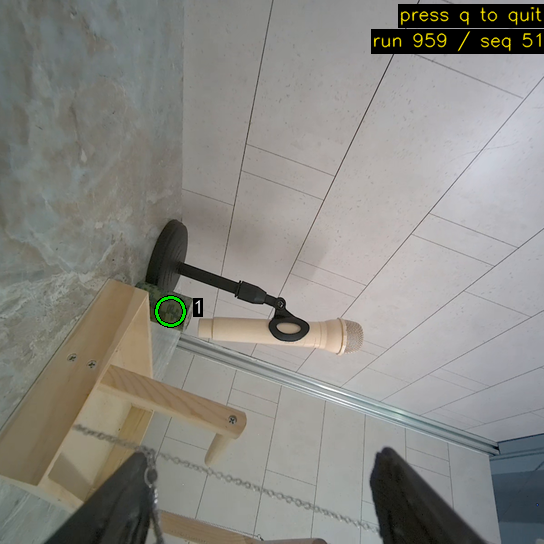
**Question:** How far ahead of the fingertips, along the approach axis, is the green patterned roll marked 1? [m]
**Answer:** 0.227 meters forward.

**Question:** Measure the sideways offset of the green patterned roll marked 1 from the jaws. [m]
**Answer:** For the green patterned roll marked 1: 0.103 meters left.

